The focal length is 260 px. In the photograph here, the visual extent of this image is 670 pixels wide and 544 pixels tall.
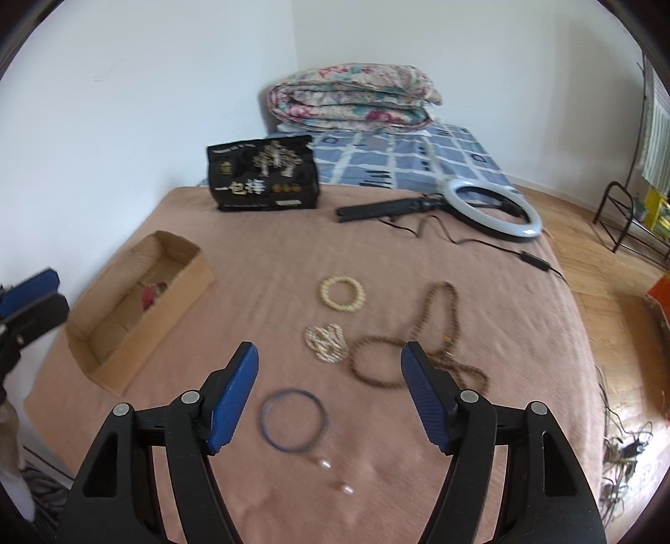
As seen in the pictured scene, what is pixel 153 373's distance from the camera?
0.897 ft

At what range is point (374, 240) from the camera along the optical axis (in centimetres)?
43.1

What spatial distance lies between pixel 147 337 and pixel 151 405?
0.092 meters

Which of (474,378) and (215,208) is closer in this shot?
(474,378)

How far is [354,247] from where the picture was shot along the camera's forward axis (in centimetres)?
42.2

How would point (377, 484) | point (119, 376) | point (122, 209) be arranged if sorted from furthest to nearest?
1. point (122, 209)
2. point (119, 376)
3. point (377, 484)

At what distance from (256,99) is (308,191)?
32.47 inches

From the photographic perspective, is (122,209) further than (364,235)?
Yes

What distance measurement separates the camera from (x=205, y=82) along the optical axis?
61.7 centimetres

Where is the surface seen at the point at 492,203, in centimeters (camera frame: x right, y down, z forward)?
(39.7, -18.3, 52.1)

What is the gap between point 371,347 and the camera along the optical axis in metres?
0.291

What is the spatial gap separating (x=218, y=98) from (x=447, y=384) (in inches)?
40.70

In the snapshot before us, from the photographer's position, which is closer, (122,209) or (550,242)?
(550,242)

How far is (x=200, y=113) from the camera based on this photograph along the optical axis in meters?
0.653

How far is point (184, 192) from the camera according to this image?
0.620 m

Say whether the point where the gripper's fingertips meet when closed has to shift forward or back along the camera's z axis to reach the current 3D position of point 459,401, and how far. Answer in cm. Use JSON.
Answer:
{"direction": "back", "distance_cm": 6.1}

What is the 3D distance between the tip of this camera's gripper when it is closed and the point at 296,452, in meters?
0.163

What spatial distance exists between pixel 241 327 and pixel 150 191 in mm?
547

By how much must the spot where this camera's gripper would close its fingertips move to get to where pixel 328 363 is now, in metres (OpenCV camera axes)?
(-0.002, 0.060, 0.152)

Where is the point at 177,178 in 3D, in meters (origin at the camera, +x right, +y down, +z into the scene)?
(-0.466, -0.306, 0.651)

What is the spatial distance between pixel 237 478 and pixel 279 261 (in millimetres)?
316

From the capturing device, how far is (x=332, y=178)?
647 mm

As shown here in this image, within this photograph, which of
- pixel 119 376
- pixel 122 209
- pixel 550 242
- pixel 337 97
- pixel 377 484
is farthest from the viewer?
pixel 337 97

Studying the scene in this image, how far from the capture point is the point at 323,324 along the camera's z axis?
32.0 centimetres

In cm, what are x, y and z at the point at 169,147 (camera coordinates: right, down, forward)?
(-47.3, -38.6, 58.6)

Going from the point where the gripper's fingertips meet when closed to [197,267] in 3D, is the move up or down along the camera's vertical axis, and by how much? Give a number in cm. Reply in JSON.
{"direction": "up", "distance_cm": 5.2}

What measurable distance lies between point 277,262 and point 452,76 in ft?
4.904
